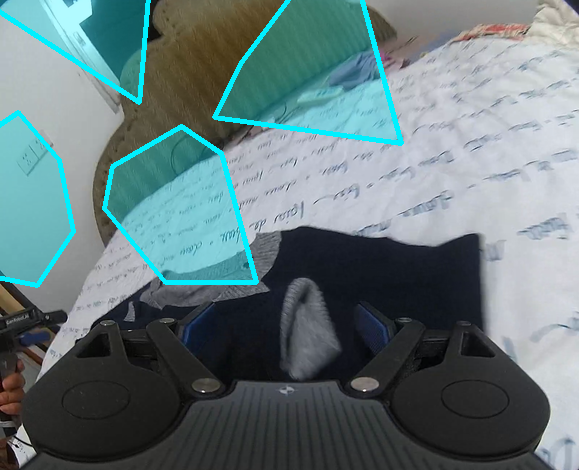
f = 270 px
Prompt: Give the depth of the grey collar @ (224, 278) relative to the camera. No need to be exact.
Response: About 10 in.

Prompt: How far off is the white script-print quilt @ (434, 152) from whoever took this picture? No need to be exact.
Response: About 9 in.

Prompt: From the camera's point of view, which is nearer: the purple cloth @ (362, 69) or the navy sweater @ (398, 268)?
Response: The navy sweater.

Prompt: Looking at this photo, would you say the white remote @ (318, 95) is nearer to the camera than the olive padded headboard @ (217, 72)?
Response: Yes.

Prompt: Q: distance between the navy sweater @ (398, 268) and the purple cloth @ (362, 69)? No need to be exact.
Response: About 30 in.

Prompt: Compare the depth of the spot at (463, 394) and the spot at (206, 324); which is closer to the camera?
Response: The spot at (463, 394).

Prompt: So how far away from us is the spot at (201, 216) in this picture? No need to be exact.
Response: About 17 in.

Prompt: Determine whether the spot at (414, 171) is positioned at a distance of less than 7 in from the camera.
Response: No.

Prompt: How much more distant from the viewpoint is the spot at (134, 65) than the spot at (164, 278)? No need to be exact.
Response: About 16 in.

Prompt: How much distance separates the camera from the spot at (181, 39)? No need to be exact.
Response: About 31 in.

